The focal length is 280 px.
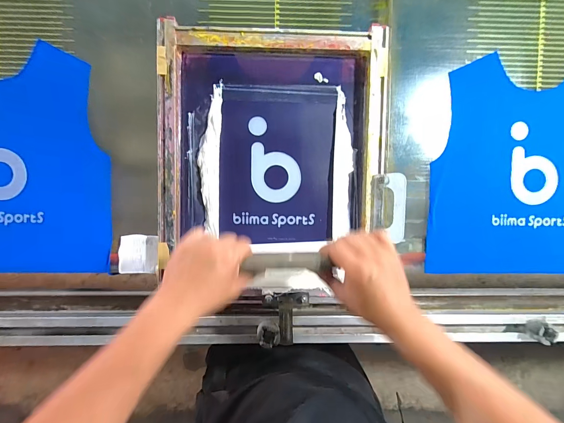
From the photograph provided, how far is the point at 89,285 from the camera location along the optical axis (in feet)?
4.050

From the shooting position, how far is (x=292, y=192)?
20.66 inches

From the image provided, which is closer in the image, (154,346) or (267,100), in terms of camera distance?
(154,346)

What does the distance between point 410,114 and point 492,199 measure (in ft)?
0.744

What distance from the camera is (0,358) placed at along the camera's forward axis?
1.183 meters

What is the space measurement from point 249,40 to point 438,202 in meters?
0.451

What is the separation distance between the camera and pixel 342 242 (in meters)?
0.370

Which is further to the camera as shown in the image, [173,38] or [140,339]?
[173,38]

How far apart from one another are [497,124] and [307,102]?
0.355 meters

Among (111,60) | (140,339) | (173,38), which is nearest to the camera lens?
(140,339)

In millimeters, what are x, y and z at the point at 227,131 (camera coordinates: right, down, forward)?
(-100, -144, 504)

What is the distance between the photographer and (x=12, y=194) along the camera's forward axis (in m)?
0.491

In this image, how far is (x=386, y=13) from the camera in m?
0.536

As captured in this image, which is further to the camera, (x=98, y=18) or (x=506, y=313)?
(x=506, y=313)

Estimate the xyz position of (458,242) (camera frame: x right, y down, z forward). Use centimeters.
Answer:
(33.9, 6.1, 56.1)

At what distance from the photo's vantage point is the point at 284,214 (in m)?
0.526

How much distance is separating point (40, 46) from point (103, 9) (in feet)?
0.428

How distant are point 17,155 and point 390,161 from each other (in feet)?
2.256

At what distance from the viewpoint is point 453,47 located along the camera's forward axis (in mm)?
538

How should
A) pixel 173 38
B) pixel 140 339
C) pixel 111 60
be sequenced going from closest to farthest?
pixel 140 339 → pixel 173 38 → pixel 111 60

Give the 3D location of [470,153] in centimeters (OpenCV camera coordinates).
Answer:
(35.1, -10.7, 54.4)

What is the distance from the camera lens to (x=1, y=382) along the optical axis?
115.4cm

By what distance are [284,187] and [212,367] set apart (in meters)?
0.375
